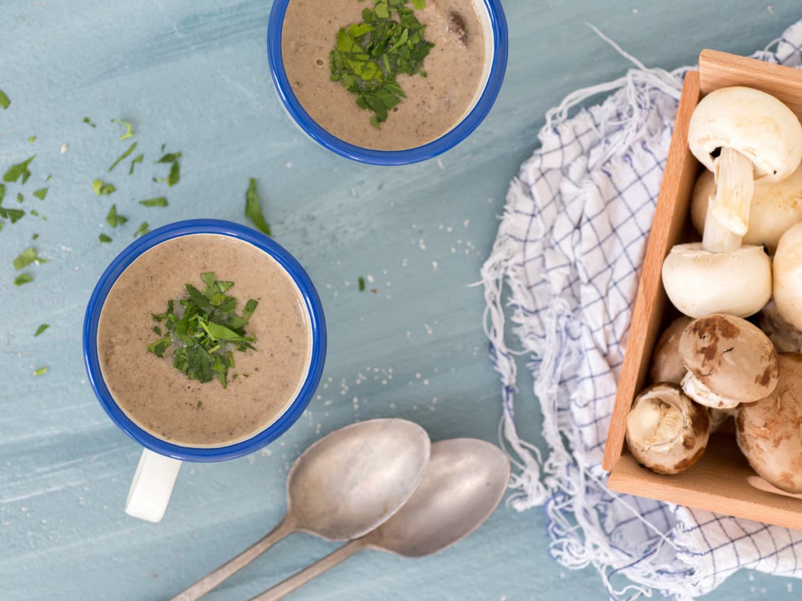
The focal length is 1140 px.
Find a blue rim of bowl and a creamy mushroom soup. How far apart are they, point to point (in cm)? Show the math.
Blue rim of bowl: at (189, 231), depth ≈ 44.0 cm
Creamy mushroom soup: at (172, 386), depth ≈ 44.3 cm
Gap in the image plane ≈ 6.1 cm
Depth gap = 44.3 − 44.0 = 0.3 cm
Straight-line distance = √(gap in the image plane² + depth gap²) = √(6.1² + 0.3²) = 6.1 cm
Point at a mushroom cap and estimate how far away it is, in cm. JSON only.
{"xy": [717, 280], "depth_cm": 41.9}
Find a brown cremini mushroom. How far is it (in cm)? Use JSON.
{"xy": [727, 361], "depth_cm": 40.4}
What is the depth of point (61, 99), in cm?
49.1
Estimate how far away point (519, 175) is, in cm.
50.0
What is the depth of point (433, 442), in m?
0.504
